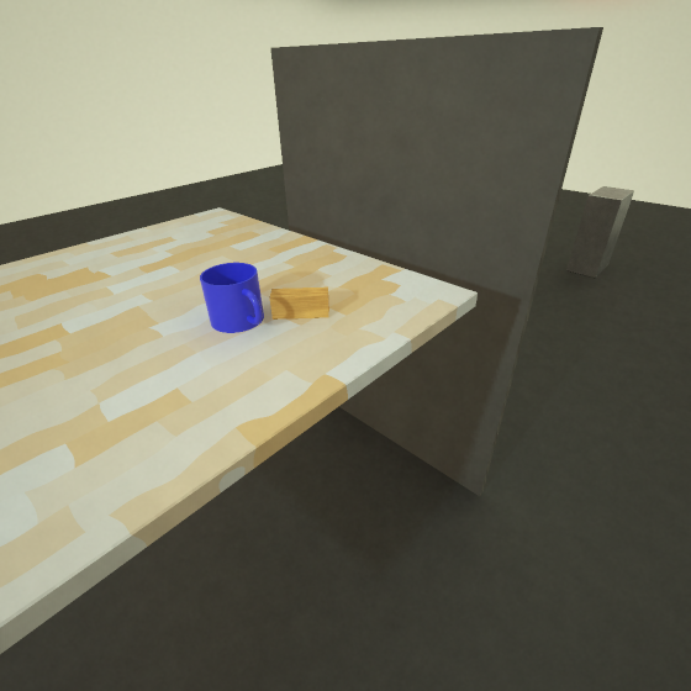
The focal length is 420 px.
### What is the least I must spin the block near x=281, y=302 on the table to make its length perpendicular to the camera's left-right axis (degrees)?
90 degrees

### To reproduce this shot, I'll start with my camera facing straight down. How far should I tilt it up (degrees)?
56 degrees

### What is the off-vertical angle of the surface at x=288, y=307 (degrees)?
0 degrees

